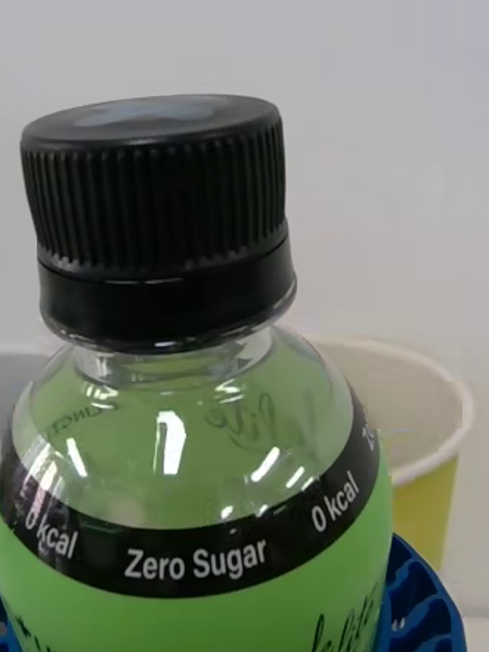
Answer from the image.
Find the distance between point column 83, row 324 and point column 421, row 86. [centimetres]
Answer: 33.6 centimetres.
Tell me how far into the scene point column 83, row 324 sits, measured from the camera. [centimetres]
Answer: 5.8 centimetres.
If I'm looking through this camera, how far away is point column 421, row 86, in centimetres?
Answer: 34.1 centimetres.
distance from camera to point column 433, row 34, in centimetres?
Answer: 33.2 centimetres.
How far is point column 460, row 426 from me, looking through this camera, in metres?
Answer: 0.270 metres.
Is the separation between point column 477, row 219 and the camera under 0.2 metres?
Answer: No.
